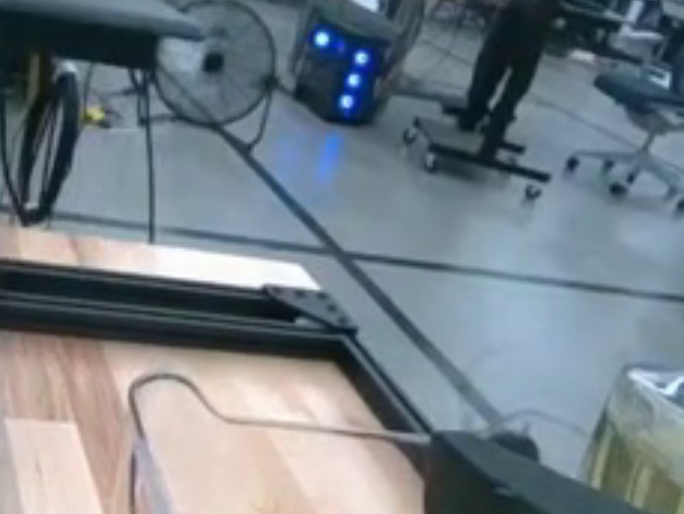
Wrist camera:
Q1. Could you estimate how far the spot at pixel (554, 255) is from the camera?
A) 4594 mm B) 1248 mm C) 8815 mm D) 2394 mm
A1. A

Q2. hey which is further back, the spot at pixel (577, 425) or the spot at pixel (189, 494)
A) the spot at pixel (577, 425) B) the spot at pixel (189, 494)
A2. A

Q3. Give me the depth of the spot at pixel (79, 28).
A) 3934 mm B) 2036 mm C) 1053 mm
A3. C

